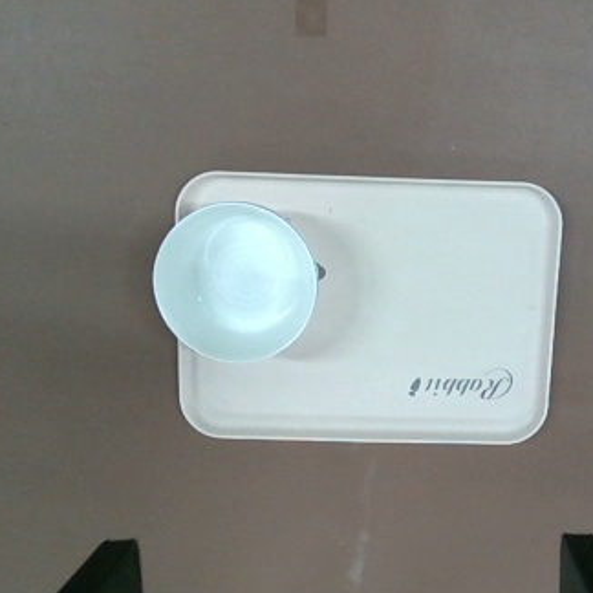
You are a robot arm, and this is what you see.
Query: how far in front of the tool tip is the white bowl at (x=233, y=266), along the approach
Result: around 396 mm
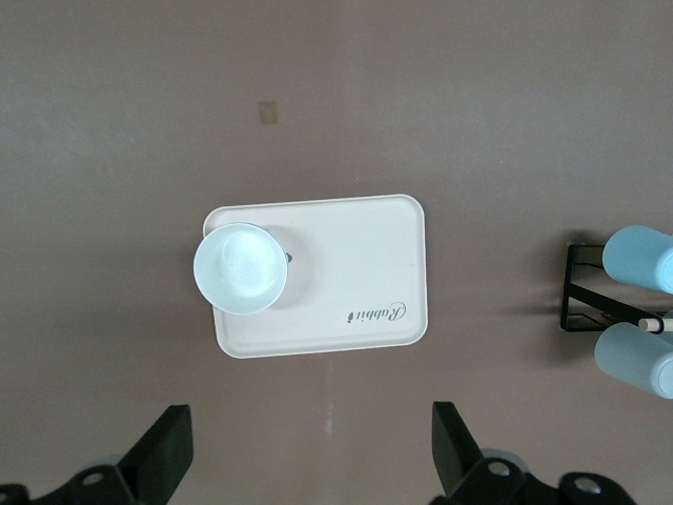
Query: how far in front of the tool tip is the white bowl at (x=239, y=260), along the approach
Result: around 397 mm
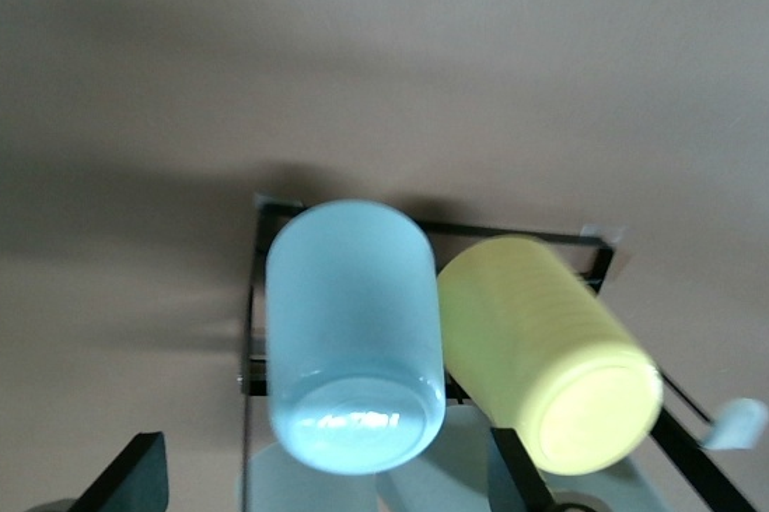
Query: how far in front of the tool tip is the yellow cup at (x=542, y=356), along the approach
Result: around 29 mm
